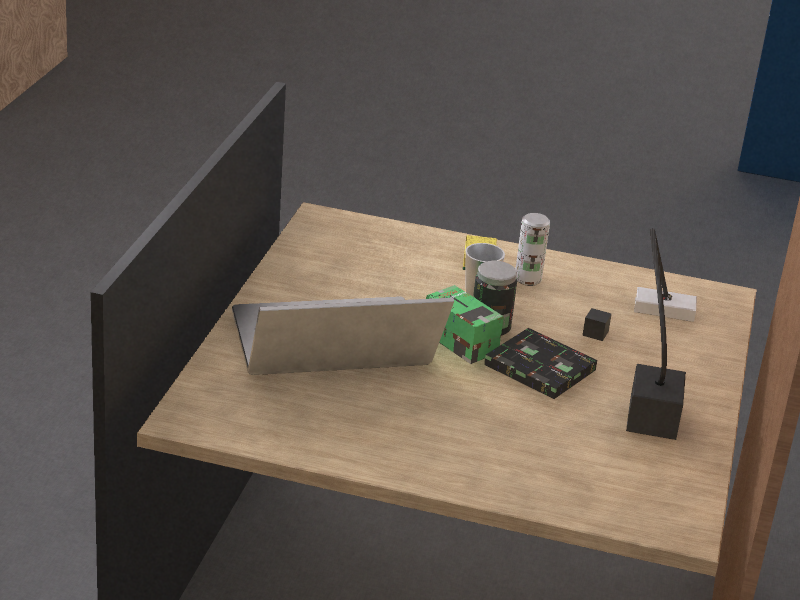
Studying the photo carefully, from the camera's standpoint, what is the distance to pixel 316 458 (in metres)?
2.537

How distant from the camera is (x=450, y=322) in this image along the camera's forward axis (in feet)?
9.254

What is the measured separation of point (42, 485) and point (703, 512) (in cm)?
156.1

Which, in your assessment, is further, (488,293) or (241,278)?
(241,278)

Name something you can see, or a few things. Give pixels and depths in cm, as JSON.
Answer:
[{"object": "jar", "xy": [497, 289], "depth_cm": 283.8}, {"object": "box", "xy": [469, 325], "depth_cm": 278.1}]

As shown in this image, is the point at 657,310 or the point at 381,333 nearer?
the point at 381,333

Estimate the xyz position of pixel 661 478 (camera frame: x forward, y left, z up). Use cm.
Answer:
(256.4, -41.8, -28.5)

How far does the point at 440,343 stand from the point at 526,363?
16.9cm

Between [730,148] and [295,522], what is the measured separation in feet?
8.046

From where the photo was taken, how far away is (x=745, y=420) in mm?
3870

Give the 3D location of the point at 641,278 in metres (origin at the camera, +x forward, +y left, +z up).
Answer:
(3.126, -0.471, 0.042)

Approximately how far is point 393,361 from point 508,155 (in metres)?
2.386

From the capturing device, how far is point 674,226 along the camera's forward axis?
4727 mm

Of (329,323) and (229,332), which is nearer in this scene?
(329,323)

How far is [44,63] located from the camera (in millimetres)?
5287

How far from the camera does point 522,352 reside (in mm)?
2815

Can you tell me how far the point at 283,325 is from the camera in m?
2.606

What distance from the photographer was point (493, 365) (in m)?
2.798
